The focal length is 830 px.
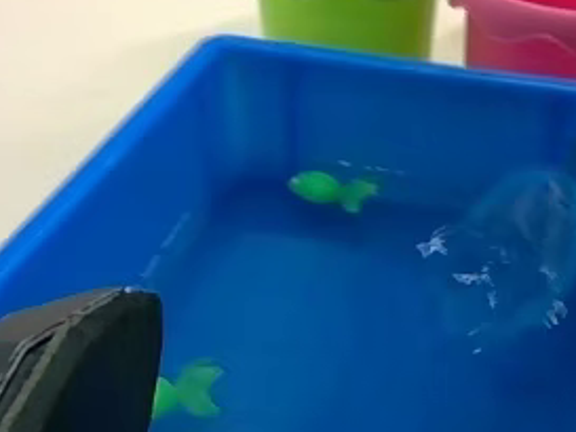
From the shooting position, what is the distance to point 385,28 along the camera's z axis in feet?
1.41

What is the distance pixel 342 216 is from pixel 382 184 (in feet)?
0.08

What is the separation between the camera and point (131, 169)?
0.32 m

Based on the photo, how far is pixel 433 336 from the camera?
0.31m

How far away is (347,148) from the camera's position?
0.37 meters

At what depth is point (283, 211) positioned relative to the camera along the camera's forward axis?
38.2cm

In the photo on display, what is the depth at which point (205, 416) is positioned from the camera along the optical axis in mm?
278

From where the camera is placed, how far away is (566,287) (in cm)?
32.0

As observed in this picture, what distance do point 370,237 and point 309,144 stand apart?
49 millimetres

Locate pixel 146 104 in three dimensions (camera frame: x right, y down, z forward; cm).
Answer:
(-5.4, -4.3, 33.7)

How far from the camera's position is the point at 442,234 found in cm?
35.7

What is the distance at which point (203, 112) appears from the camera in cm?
36.4

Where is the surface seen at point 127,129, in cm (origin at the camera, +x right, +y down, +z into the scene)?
(-5.8, -3.1, 32.3)

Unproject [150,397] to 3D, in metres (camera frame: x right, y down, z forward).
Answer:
(-0.016, 0.021, 0.100)
